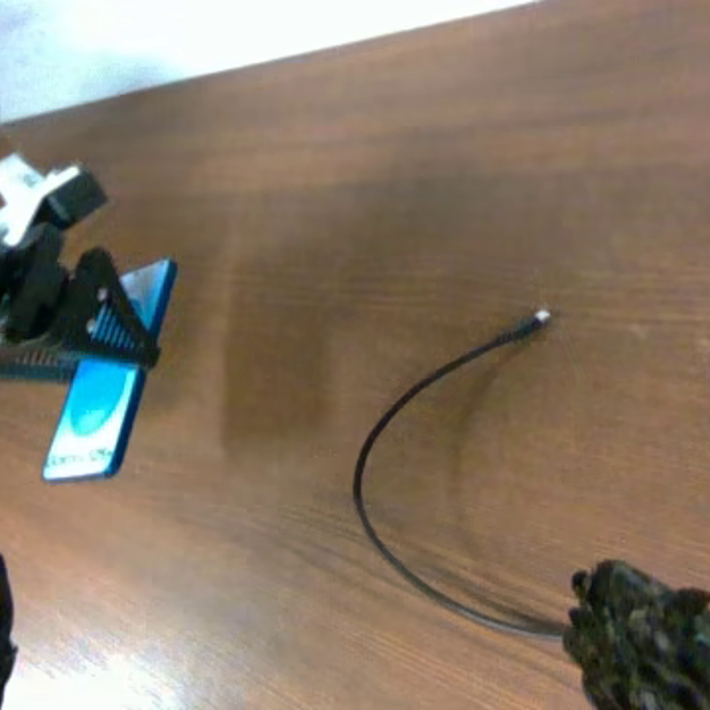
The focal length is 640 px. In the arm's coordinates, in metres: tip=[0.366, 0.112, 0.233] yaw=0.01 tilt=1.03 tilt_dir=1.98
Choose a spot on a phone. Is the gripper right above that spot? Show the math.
Phone: pixel (105, 391)
Going straight down, the gripper lands at: (605, 652)
Gap right in the picture ≈ -0.254 m
Gap up in the picture ≈ 0.152 m
Picture right, in the arm's axes = (cos(yaw), sin(yaw)) = (cos(0.01), sin(0.01)) = (1.000, 0.010)
Picture up, in the arm's axes = (-sin(yaw), cos(yaw)) = (-0.010, 1.000)
Move = gap right × picture right + gap up × picture up = -0.254 × (1.000, 0.010) + 0.152 × (-0.010, 1.000) = (-0.256, 0.149) m
Goal = tip + move = (0.366, 0.112) + (-0.256, 0.149) = (0.110, 0.261) m
Distance to move = √((-0.256)² + 0.149²) = 0.296 m
Lined up (within 0.02 m)? 0.296 ≥ 0.02, so no
